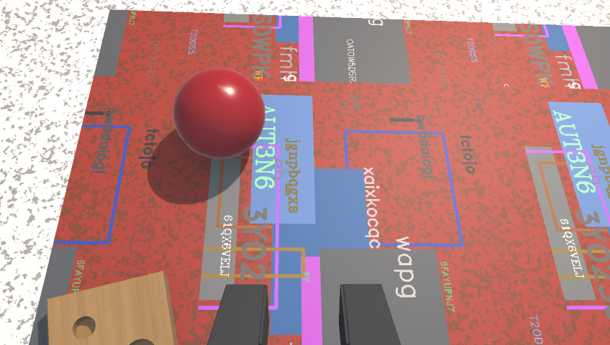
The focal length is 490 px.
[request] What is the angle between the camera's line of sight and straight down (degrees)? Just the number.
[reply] 28
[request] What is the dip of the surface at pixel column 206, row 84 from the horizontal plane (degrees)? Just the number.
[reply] 9
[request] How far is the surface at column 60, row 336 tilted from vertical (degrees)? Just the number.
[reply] 90
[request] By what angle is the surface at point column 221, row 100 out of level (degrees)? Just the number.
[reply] 23
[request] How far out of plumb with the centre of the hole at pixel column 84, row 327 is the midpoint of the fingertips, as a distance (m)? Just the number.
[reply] 0.077
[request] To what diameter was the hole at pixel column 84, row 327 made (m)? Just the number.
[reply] 0.008
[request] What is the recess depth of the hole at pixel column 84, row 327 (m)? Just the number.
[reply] 0.004
